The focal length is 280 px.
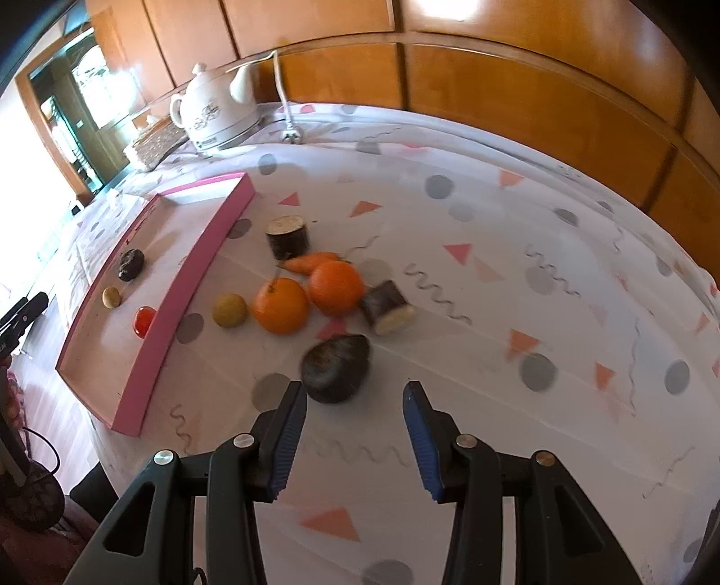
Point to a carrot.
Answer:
[311,262]

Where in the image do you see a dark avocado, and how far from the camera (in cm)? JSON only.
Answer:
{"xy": [336, 368], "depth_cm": 15.5}

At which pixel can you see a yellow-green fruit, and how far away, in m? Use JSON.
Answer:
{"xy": [230, 311], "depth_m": 0.198}

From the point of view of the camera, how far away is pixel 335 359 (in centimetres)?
16.0

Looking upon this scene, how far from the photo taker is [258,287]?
0.228 m

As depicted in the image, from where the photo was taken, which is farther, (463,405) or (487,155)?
(487,155)

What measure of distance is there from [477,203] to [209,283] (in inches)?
10.83

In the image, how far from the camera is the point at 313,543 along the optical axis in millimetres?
125

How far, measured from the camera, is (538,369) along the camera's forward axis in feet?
0.541

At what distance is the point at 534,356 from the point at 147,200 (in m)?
0.607

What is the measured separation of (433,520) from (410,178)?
305 millimetres

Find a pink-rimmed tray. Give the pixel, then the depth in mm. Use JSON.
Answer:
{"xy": [203, 252], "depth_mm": 234}

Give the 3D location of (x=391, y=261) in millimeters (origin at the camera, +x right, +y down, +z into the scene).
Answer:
(32, -44, 228)

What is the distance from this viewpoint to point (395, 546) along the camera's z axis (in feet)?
0.394

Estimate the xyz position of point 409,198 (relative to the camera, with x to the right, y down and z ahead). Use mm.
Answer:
(57, -119, 264)

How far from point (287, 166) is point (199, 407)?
11.55 inches

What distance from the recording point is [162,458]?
0.061 meters

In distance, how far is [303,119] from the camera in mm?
411

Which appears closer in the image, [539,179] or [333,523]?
[333,523]

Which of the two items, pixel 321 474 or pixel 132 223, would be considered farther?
pixel 132 223

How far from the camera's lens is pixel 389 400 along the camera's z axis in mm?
171
